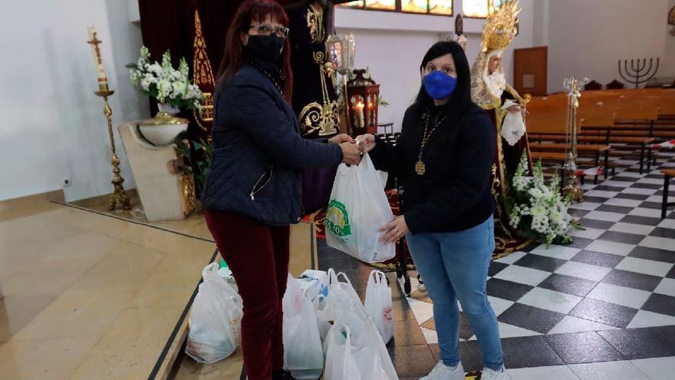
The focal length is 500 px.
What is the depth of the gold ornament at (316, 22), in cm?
436.3
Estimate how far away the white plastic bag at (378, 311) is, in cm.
233.6
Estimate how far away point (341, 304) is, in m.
2.17
